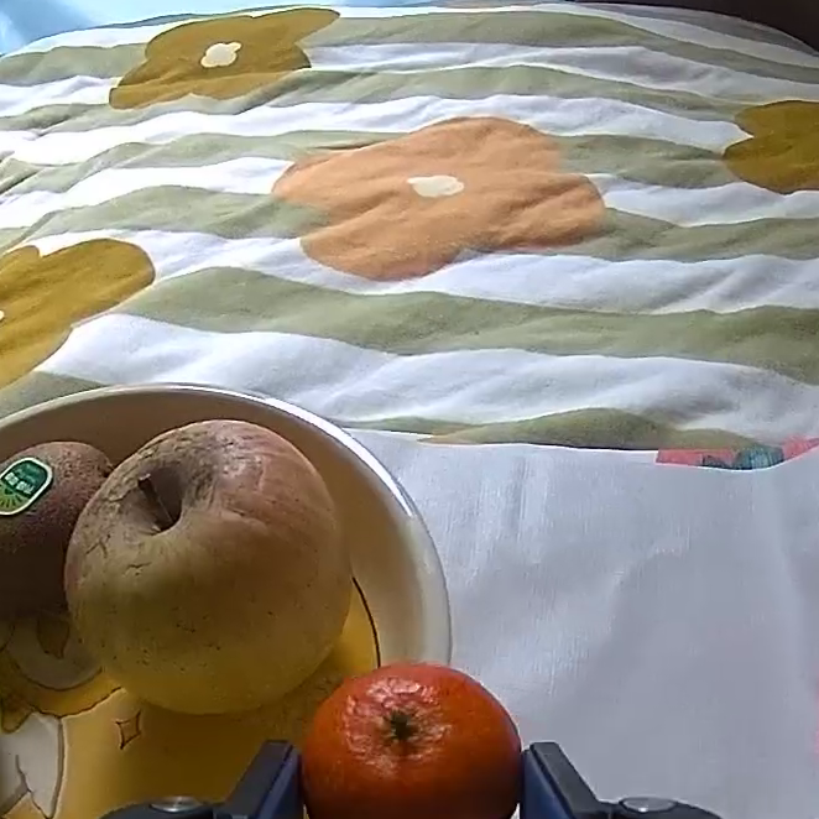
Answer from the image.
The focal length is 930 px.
Q1. Give me the range from the camera to the kiwi seen at [3, 541].
A1. 24.6 centimetres

Q2. Give me the range from the camera to the big yellowish apple seen at [208, 563].
A2. 19.8 centimetres

Q3. What's the big yellowish apple seen at [208, 563]'s width?
A3. 6.7 centimetres

Q4. Calculate the distance from the big yellowish apple seen at [208, 563] to the kiwi seen at [3, 541].
A4. 8.6 centimetres

